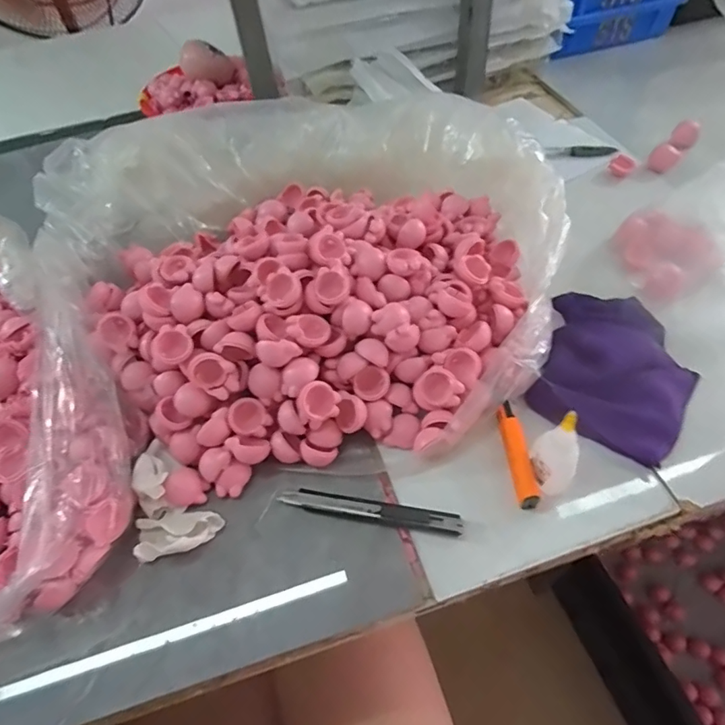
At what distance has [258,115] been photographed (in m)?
0.517

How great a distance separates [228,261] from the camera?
42.9 cm

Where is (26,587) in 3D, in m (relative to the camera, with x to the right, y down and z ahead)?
(-0.212, 0.142, 0.312)

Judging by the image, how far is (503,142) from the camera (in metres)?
0.477

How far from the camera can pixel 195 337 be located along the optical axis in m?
0.397

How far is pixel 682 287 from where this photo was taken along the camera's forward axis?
46.6 cm

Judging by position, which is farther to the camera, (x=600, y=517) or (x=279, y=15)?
(x=279, y=15)

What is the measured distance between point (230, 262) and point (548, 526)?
1.084ft

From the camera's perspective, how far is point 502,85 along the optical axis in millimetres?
738

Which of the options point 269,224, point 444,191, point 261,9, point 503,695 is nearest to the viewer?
point 269,224

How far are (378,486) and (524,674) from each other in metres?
0.819

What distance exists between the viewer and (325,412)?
381 mm

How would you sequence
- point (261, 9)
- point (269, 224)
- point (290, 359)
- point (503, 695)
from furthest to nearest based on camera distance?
point (503, 695)
point (261, 9)
point (269, 224)
point (290, 359)

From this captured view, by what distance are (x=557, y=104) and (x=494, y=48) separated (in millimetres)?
126

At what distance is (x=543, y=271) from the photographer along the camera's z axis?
436 mm

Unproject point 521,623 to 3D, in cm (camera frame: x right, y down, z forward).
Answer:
(32.5, 53.3, 100.6)

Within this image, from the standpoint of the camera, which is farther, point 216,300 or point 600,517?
point 216,300

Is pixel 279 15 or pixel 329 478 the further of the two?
pixel 279 15

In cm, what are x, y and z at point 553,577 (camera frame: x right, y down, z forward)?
(39.6, 44.6, 102.1)

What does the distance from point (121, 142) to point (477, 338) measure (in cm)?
38.0

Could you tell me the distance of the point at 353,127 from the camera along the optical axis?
0.522 metres

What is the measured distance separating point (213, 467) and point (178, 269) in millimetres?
180

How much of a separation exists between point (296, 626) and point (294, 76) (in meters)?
0.632
